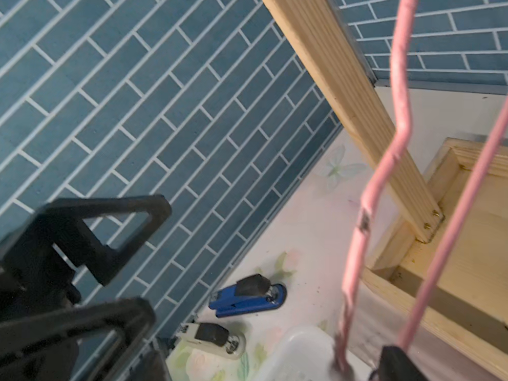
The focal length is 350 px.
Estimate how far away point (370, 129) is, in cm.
38.0
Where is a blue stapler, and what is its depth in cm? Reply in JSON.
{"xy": [250, 295], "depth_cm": 57.2}
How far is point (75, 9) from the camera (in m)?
0.531
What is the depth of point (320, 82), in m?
0.339
